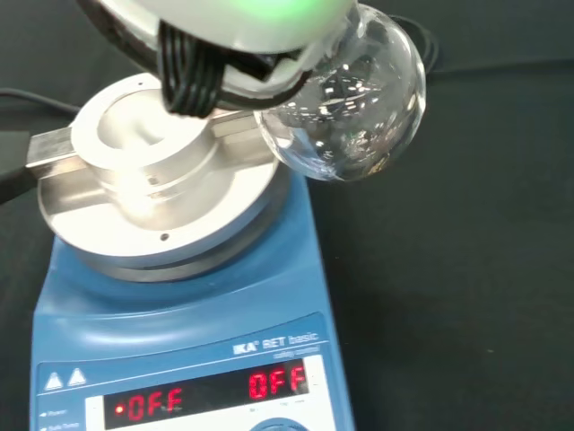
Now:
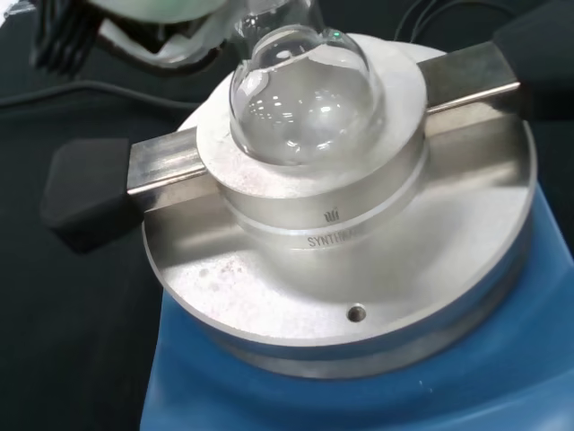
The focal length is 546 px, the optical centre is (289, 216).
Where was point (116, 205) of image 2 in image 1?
[18, 173]
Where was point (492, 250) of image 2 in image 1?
[246, 202]
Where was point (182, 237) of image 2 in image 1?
[64, 196]
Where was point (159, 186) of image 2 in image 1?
[47, 162]
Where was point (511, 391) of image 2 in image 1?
[258, 284]
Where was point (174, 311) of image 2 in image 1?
[62, 248]
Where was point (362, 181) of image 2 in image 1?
[169, 160]
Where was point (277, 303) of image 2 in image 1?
[120, 233]
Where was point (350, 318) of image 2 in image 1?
[161, 239]
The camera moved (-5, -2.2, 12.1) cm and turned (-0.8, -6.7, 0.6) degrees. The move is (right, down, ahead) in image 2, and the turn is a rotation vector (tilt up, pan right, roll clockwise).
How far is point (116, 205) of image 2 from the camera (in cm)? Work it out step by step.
In image 1: (18, 173)
Lens distortion: small
Without the rotation = (18, 173) rotated by (0.8, 6.7, -0.6) degrees = (93, 170)
Disparity in y = 170 - 205 = -35 px
Pixels from centre = 170 - 216 = -46 px
Depth = (focal length * move down - pixels from centre * move ahead) / disparity = (546 * (-2.2) - (-46) * 12.1) / (-35) = (-1201.2 - (-556.6)) / (-35) = -644.6 / (-35) = 18.4 cm
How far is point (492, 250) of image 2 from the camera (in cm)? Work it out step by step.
In image 1: (246, 202)
Lens distortion: small
Without the rotation = (246, 202) rotated by (0.8, 6.7, -0.6) degrees = (310, 195)
Disparity in x = 310 - 492 = -182 px
Pixels from centre = 310 - 289 = 21 px
Depth = (focal length * move right - pixels from centre * move ahead) / disparity = (546 * (-5) - 21 * 12.1) / (-182) = (-2730 - 254.1) / (-182) = -2984.1 / (-182) = 16.4 cm
